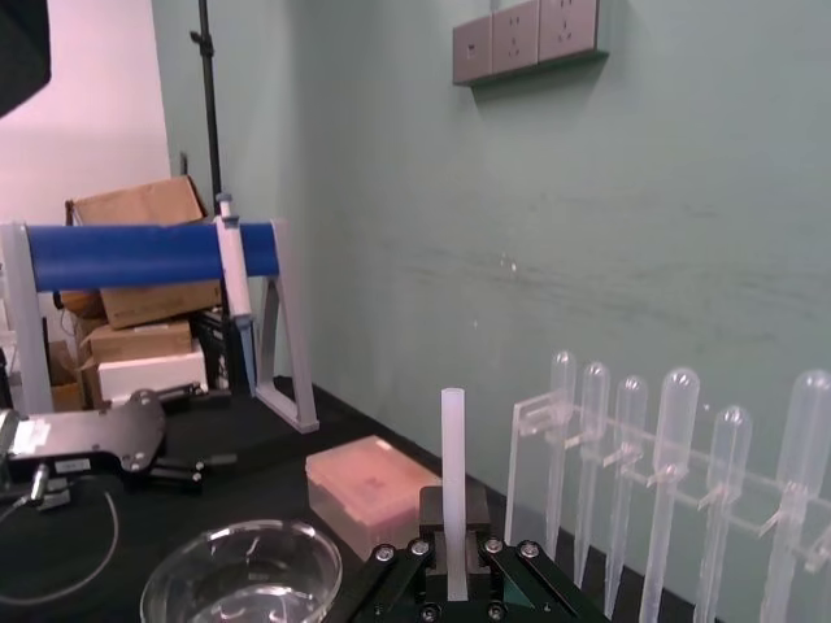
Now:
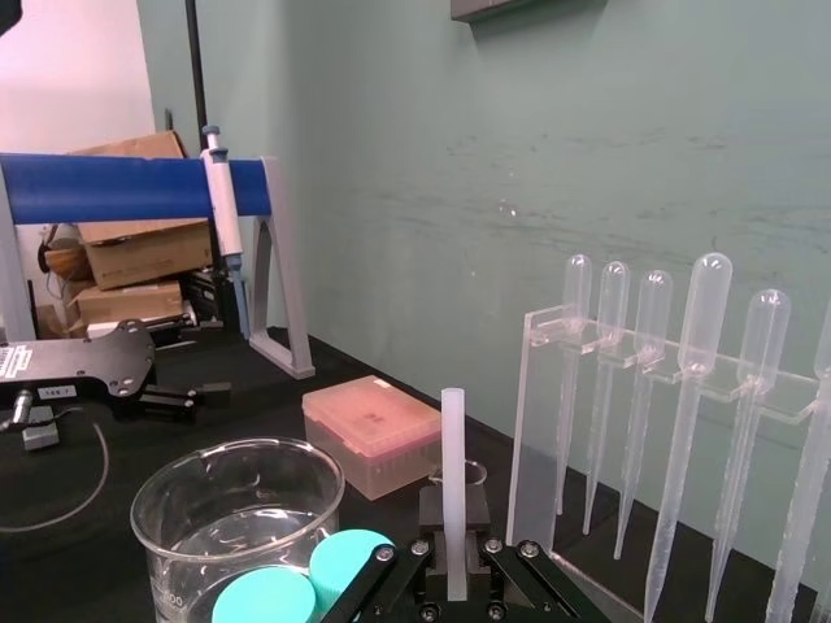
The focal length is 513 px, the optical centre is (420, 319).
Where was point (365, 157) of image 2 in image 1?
[371, 208]
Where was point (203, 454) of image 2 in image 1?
[209, 538]
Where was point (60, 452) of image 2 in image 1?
[71, 512]
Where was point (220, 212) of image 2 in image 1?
[230, 274]
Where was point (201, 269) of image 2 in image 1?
[211, 308]
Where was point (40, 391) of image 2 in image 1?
[57, 464]
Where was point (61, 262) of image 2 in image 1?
[75, 300]
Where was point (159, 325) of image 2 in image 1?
[170, 394]
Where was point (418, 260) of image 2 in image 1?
[422, 308]
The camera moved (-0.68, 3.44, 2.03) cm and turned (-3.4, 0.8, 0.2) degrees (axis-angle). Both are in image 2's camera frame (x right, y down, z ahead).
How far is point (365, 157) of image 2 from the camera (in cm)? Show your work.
Same point in image 1: (371, 208)
Lens distortion: small
With the camera's turn undone = (371, 208) rotated by (3.4, -0.8, -0.2) degrees = (363, 176)
Parallax in y = 176 − 157 = 19 px
Pixels from centre = 176 − 319 = -143 px
Depth = (focal length × move down − pixels from centre × move ahead) ÷ parallax = (513 × 3.44 − (-143) × 2.03) ÷ 19 = (1764.72 − (-290.29)) ÷ 19 = 2055.01 ÷ 19 = 108.2 cm
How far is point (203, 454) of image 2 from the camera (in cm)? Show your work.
Same point in image 1: (209, 538)
Lens distortion: small
With the camera's turn undone = (209, 538) rotated by (3.4, -0.8, -0.2) degrees = (206, 505)
Parallax in y = 505 − 454 = 51 px
Pixels from centre = 505 − 319 = 186 px
Depth = (focal length × move down − pixels from centre × move ahead) ÷ parallax = (513 × 3.44 − 186 × 2.03) ÷ 51 = (1764.72 − 377.58) ÷ 51 = 1387.14 ÷ 51 = 27.2 cm
